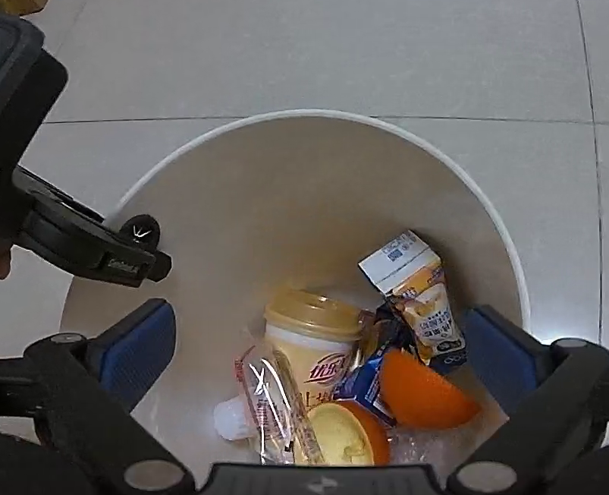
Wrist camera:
Estimate the true distance between the surface at (76, 427) and the surface at (117, 187). Report lengths in centimetres.
69
What depth would a depth sensor at the camera report for the surface at (117, 187) (centimetres)?
72
Kindly provide the distance between the surface at (452, 61) and the surface at (157, 24). Report lengths in centimetres.
47
how far is the surface at (117, 170) from the surface at (582, 491) in real life
Report lengths in centimetres.
74
The surface at (452, 61) — depth (centimetres)?
61
Range to the surface at (538, 158) (centimetres)?
54
i need the depth for the surface at (582, 491)
Report lengths in centimetres.
5
From the camera, how far is the surface at (76, 427) (centimetres)?
7
